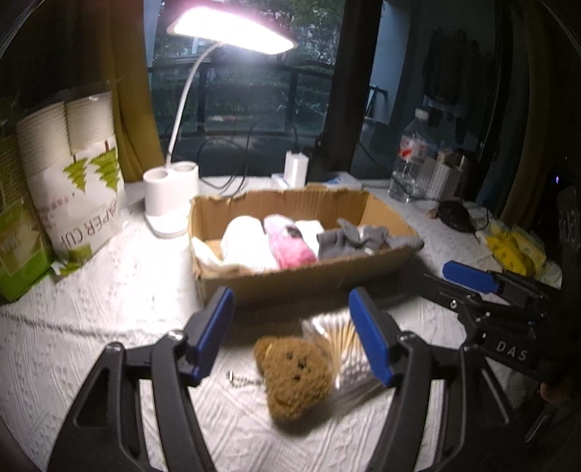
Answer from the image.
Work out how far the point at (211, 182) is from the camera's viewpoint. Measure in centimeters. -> 41.9 cm
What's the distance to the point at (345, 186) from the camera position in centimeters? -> 45.6 cm
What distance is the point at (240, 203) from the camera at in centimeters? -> 27.5 cm
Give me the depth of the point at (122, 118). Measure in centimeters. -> 28.1 cm
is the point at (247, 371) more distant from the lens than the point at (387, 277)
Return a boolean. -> false
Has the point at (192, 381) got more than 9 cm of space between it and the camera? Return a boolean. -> false
